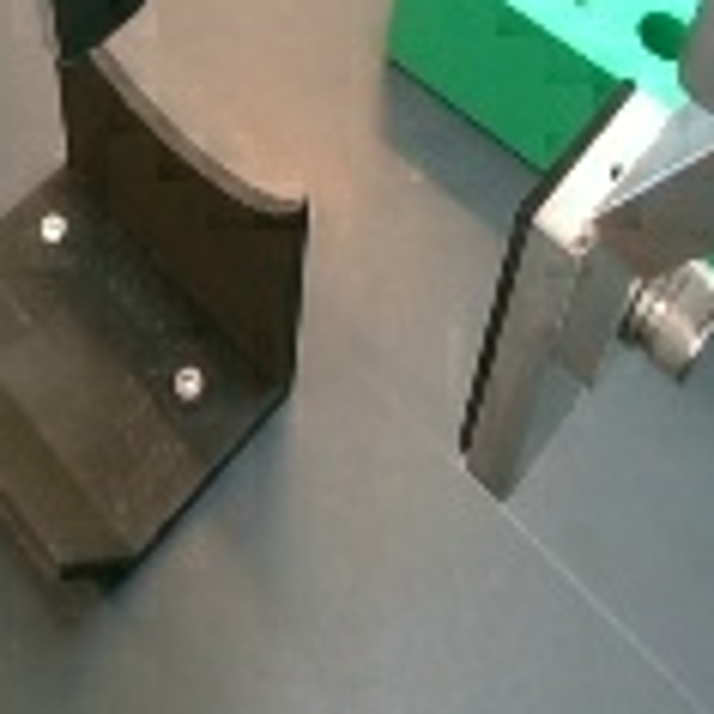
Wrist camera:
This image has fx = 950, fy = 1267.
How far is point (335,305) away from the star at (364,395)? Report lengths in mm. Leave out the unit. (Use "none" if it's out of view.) none
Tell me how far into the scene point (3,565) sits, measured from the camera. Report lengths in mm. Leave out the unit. 298
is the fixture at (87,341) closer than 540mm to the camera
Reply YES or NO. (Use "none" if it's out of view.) YES.
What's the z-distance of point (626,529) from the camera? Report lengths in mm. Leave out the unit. 336
